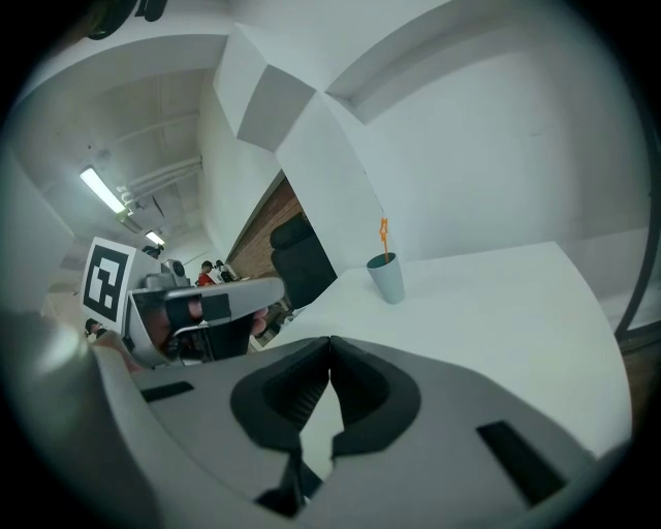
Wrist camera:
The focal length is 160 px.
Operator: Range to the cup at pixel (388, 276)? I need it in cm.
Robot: 34.6 centimetres
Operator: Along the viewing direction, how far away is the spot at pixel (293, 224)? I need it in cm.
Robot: 102.2 centimetres
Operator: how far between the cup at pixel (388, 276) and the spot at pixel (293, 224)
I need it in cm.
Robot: 82.6 centimetres
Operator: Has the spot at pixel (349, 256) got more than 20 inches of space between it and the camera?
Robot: yes
